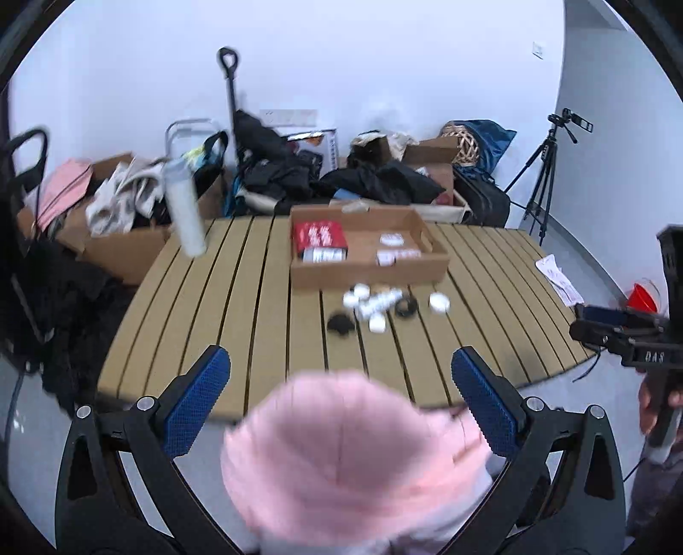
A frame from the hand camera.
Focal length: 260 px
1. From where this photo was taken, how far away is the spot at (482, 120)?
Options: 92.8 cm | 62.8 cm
92.8 cm
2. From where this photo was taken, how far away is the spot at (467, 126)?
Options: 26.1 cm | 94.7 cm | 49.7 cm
94.7 cm
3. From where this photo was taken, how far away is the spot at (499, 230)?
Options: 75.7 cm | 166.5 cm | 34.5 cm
75.7 cm
